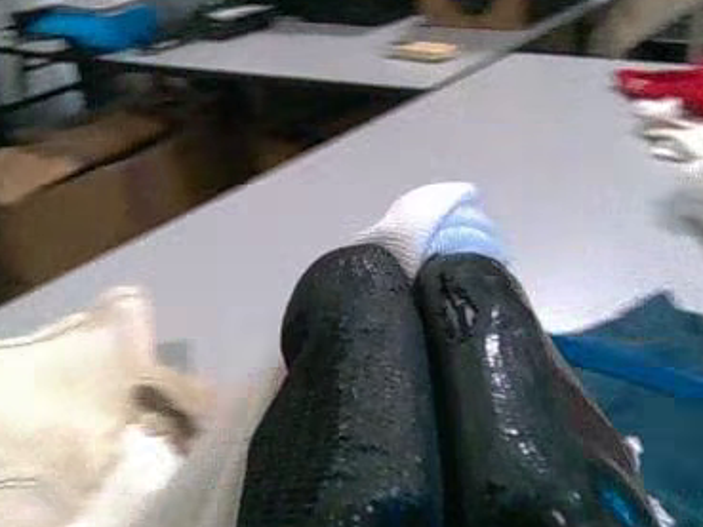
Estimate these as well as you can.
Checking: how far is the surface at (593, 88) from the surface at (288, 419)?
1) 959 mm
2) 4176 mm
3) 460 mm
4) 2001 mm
1
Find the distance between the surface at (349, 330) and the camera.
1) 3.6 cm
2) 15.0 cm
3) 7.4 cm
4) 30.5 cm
3
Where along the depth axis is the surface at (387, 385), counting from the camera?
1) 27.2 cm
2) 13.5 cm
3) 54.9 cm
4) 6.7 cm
4
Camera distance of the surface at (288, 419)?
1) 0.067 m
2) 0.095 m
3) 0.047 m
1
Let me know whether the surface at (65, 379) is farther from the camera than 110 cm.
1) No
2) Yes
1
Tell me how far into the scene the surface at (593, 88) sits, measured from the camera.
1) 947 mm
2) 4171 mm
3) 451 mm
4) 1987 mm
1
